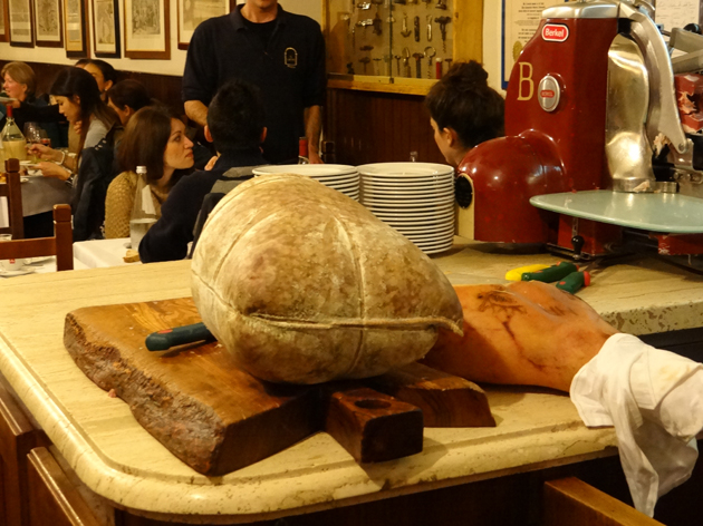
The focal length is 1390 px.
Q1. What is the maximum extent of the large cured meat?
(a) 13cm (b) 47cm (c) 20cm (d) 31cm
A1. d

Q2. Grasp planning: width of the large cured meat?
(a) 33cm (b) 51cm (c) 22cm
A2. c

Q3. Who's closer to the camera, the wooden block at (189,388) or the white plate at (306,169)?
(a) the wooden block (b) the white plate
A3. a

Q4. How far does the white plate at (306,169) extend at its longest?
(a) 9cm (b) 13cm (c) 19cm (d) 6cm
A4. c

Q5. Tell me the distance between the camera and the knife with green handle at (177,337).
(a) 280cm (b) 171cm
A5. b

